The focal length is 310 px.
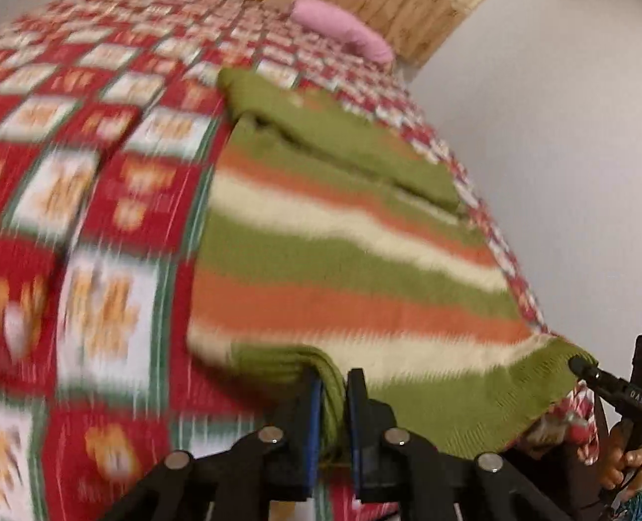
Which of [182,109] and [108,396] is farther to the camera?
[182,109]

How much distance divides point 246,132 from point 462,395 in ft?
0.990

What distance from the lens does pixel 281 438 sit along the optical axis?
73 millimetres

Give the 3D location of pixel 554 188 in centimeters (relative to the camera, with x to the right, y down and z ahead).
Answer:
(121.5, -43.2, 122.3)

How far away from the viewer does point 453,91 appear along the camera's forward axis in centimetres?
181.5

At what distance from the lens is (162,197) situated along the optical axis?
18.9cm

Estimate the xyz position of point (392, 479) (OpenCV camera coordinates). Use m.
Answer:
(0.018, 0.056, 0.062)

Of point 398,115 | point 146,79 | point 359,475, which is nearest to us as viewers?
point 359,475

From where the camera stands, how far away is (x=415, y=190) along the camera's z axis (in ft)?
1.286

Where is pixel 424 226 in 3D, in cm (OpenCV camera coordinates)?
(12.4, -4.3, 35.0)

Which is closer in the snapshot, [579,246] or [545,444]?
[545,444]

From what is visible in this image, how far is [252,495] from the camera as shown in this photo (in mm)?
52

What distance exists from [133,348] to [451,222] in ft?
1.388

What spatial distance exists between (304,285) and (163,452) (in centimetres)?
13.4

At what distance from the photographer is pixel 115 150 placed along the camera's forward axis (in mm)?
201

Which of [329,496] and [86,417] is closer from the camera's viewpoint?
[86,417]

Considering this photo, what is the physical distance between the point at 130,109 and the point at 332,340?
0.293 meters

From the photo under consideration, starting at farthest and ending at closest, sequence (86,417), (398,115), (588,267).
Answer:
(588,267)
(398,115)
(86,417)

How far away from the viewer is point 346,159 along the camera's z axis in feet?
1.091

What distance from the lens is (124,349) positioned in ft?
0.408

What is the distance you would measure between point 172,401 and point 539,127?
201.5 cm

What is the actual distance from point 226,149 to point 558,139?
180.2 cm

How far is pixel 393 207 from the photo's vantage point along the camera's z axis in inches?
13.00
